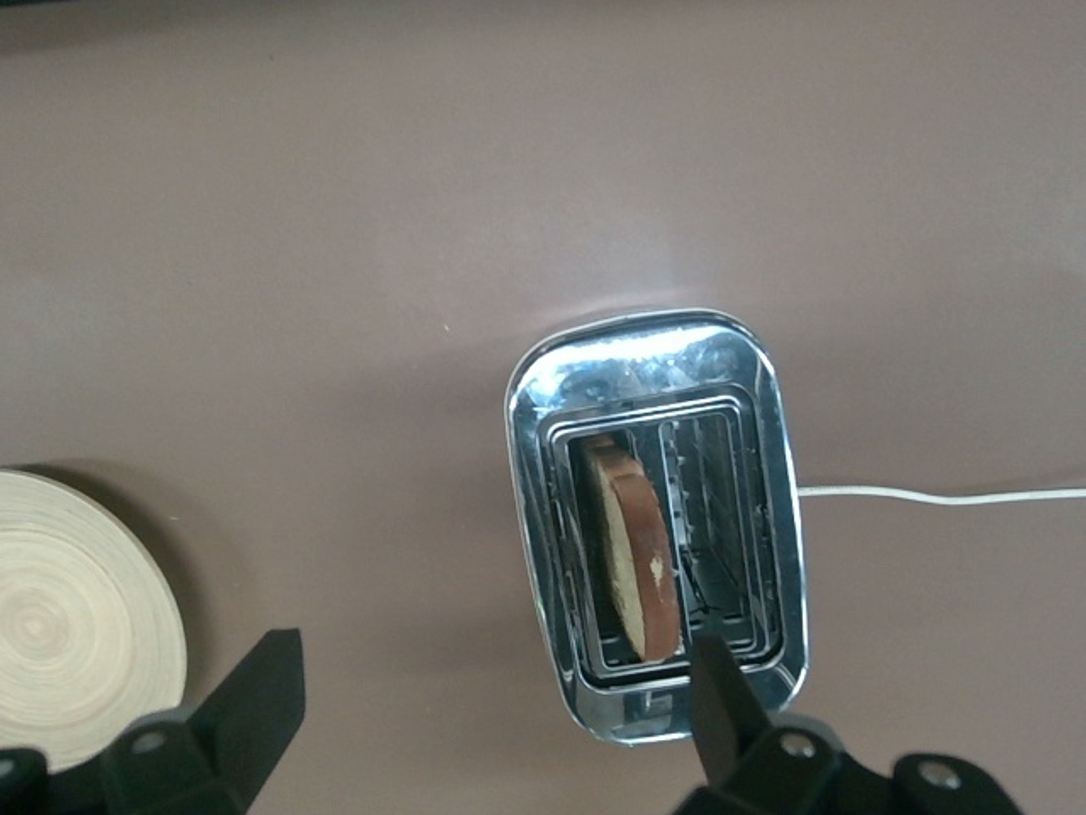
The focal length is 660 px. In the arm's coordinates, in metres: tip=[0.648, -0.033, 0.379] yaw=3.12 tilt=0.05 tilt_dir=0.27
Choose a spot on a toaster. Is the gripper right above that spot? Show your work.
Toaster: at (654, 365)
Where the gripper would land: (540, 471)
Gap right in the picture ≈ 0.062 m
Gap up in the picture ≈ 0.057 m
Picture right, in the arm's axes = (cos(yaw), sin(yaw)) = (cos(3.12), sin(3.12)) = (-1.000, 0.022)
Picture up, in the arm's axes = (-sin(yaw), cos(yaw)) = (-0.022, -1.000)
Move = gap right × picture right + gap up × picture up = 0.062 × (-1.000, 0.022) + 0.057 × (-0.022, -1.000) = (-0.063, -0.056) m
Target = tip + move = (0.648, -0.033) + (-0.063, -0.056) = (0.585, -0.089) m
Length of the move = √((-0.063)² + (-0.056)²) = 0.084 m
Lined up (within 0.02 m)? 0.084 ≥ 0.02, so no
